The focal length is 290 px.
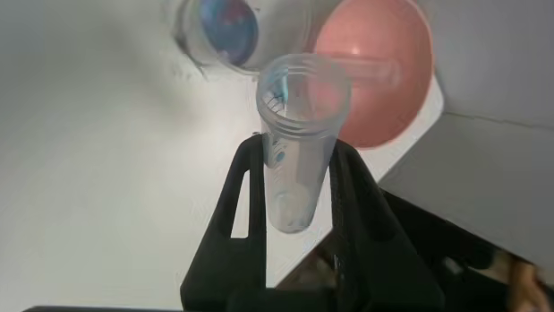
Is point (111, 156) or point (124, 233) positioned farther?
point (124, 233)

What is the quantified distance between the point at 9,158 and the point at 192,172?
15.4cm

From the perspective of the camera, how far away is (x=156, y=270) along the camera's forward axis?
319mm

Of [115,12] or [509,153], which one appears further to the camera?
[509,153]

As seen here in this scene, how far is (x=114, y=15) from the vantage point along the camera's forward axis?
24.5cm

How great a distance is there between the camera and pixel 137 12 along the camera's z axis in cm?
25.1

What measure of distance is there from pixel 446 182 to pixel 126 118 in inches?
23.86

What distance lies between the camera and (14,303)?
10.58 inches

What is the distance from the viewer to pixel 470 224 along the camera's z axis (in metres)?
0.658

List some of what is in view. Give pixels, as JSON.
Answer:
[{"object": "seemingly emptied test tube", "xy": [295, 131]}]

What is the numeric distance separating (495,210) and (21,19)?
27.97 inches

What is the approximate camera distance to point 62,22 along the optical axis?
0.761 ft

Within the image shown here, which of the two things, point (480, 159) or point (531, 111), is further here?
point (480, 159)

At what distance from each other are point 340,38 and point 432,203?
584 millimetres

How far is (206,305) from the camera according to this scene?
0.214 ft

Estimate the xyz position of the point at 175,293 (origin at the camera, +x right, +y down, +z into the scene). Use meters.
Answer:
(-0.119, 0.162, 0.336)

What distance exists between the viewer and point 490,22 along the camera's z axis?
0.999 ft

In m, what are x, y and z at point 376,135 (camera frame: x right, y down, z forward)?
(0.107, -0.022, 0.316)
